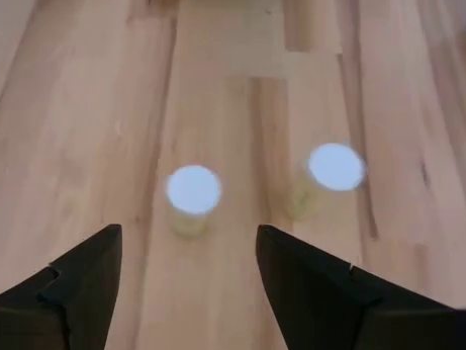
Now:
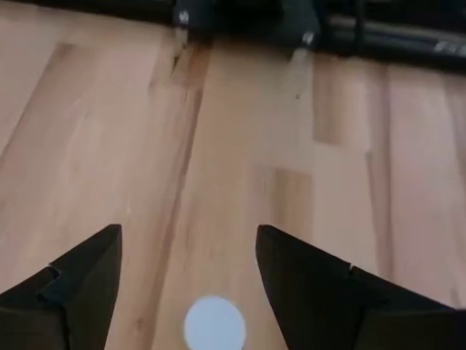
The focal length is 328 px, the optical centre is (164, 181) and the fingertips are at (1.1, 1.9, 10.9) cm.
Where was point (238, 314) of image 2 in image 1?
[215, 179]
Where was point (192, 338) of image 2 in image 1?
[175, 197]
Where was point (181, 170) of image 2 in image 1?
[163, 92]
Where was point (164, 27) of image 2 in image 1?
out of view
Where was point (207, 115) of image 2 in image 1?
[184, 40]
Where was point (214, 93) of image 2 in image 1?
[188, 17]
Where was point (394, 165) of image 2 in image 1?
[365, 63]
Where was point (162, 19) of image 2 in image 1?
out of view
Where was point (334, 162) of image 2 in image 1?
[306, 66]
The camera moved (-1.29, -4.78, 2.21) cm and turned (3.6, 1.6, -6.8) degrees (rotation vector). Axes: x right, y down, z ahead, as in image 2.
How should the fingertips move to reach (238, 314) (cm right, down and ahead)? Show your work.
Same point in image 1: (215, 179)
Lens distortion: small
Corrected for the turn = (215, 179) rotated by (-3.6, -1.6, 6.8) degrees = (204, 205)
Disparity in y = 205 - 314 = -109 px
Pixels from centre = 205 - 181 = 24 px
Depth = (focal length * move down - pixels from centre * move ahead) / disparity = (328 * (-4.78) - 24 * 2.21) / (-109) = (-1567.84 - 53.04) / (-109) = -1620.88 / (-109) = 14.9 cm
Right of the camera = (x - centre x) * depth / focal length = (238 - 164) * 14.9 / 328 = 3.4 cm
Down from the camera = (y - centre y) * depth / focal length = (314 - 181) * 14.9 / 328 = 6.0 cm
From the fingertips = (right, down, depth) - fingertips = (3.4, 6.0, 14.9) - (1.1, 1.9, 10.9) = (2.3, 4.1, 4.0) cm
Between the fingers? no
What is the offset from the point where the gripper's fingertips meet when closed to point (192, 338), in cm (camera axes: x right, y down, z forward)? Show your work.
Same point in image 1: (175, 197)
Lens distortion: small
Corrected for the turn = (175, 197) rotated by (-3.6, -1.6, 6.8) degrees = (163, 218)
Disparity in y = 218 - 338 = -120 px
Pixels from centre = 218 - 181 = 37 px
Depth = (focal length * move down - pixels from centre * move ahead) / disparity = (328 * (-4.78) - 37 * 2.21) / (-120) = (-1567.84 - 81.77) / (-120) = -1649.61 / (-120) = 13.7 cm
Right of the camera = (x - centre x) * depth / focal length = (192 - 164) * 13.7 / 328 = 1.2 cm
Down from the camera = (y - centre y) * depth / focal length = (338 - 181) * 13.7 / 328 = 6.6 cm
From the fingertips = (right, down, depth) - fingertips = (1.2, 6.6, 13.7) - (1.1, 1.9, 10.9) = (0.1, 4.7, 2.8) cm
Between the fingers? no
